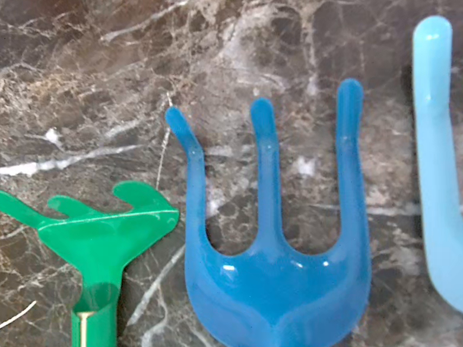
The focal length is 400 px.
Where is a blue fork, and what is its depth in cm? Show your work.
Location: (277, 299)
Edges: (202, 323), (366, 304)
Size in pixels = √((366 − 202)² + (323 − 304)²) = 165 px
Physical size ≈ 6.1 cm
Distance from the camera = focal length × physical size ÷ size in pixels = 400 × 6.1 ÷ 165 = 14.8 cm
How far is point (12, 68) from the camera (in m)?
0.22
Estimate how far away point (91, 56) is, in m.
0.21
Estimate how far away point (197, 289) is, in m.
0.16
